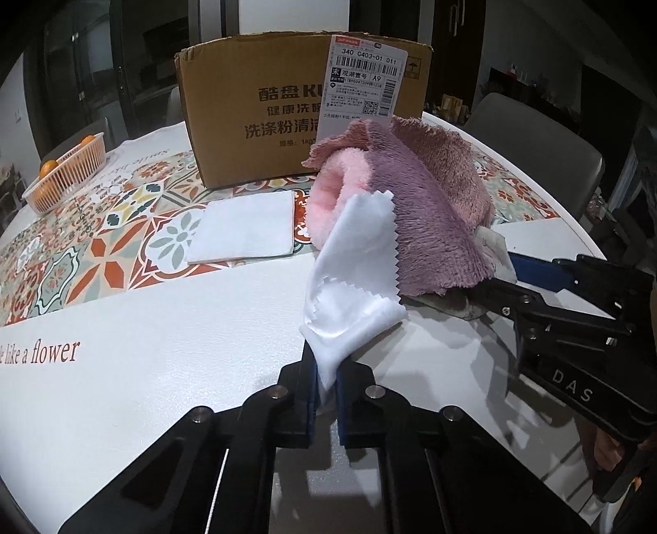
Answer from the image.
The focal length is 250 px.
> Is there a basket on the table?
Yes, there is a basket near the left side of the table.
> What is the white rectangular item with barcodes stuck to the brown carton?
It is a shipping label.
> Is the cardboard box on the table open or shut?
Shut
> If you measured from the camera, would the white pinked-edge cloth at (352,287) or the cardboard box at (246,115) be closer?
the white pinked-edge cloth
